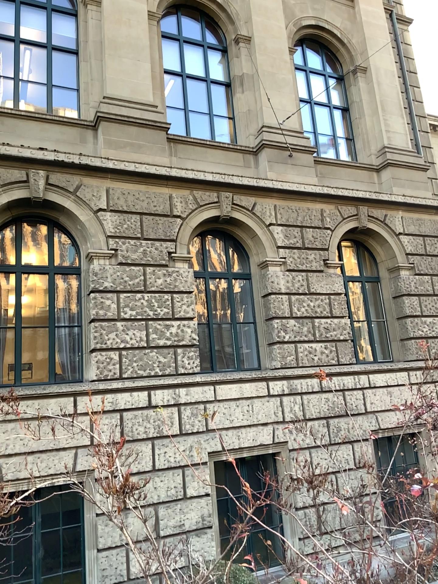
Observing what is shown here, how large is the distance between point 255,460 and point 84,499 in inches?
51.8

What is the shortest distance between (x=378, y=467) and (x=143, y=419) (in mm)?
1376

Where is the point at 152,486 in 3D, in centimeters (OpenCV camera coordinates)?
(-27, 82, 199)

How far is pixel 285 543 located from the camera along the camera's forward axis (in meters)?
1.88

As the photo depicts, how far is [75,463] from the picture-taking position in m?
1.93

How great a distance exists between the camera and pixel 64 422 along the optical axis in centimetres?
194

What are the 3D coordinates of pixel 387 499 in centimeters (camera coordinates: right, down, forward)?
(84, 106, 240)

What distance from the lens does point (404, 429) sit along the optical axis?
9.41 feet

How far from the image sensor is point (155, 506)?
78.0 inches

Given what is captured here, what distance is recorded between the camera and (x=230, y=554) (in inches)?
77.0

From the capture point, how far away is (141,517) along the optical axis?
1.94 metres

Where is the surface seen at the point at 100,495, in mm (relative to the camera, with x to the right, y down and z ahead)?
(-402, 715, 1652)

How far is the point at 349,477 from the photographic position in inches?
101

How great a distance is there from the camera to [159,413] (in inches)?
82.0
